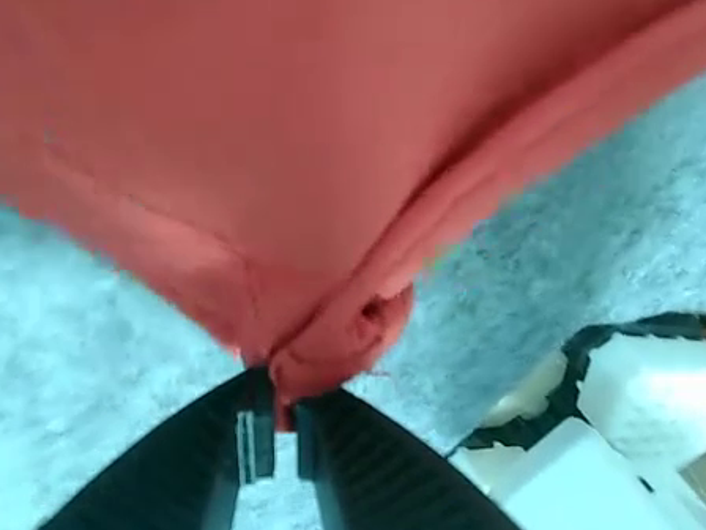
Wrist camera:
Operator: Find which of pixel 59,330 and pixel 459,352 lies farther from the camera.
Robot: pixel 459,352
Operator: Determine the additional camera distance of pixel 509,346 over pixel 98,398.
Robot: 2.8 inches
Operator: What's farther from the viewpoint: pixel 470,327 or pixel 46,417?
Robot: pixel 470,327
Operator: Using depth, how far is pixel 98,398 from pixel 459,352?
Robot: 4.0 inches
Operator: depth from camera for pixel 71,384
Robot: 5.4 inches
